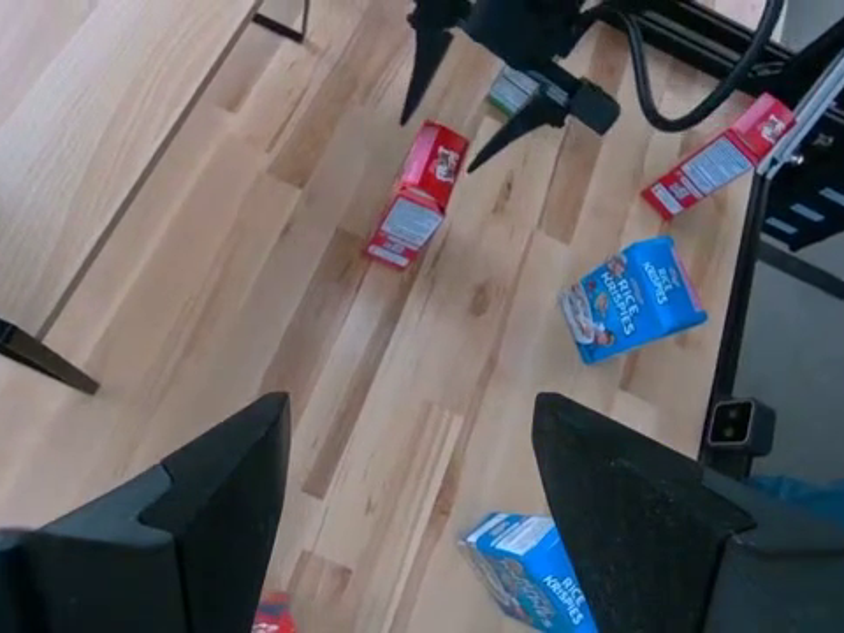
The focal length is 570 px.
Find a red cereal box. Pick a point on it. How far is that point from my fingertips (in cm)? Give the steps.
Where the fingertips would meet: pixel (420, 420), depth ≈ 11.0 cm
Red cereal box: pixel (415, 194), depth ≈ 42.0 cm
Ahead = object depth - fingertip depth = 42.0 - 11.0 = 31.0 cm
Right of the fingertips ≈ 2.5 cm
Down from the fingertips ≈ -11.3 cm
Straight-line distance = √(ahead² + right² + down²) = √(31.0² + 2.5² + (-11.3)²) = 33.1 cm
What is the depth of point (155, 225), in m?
0.51
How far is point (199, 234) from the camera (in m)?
0.51
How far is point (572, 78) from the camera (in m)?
0.39
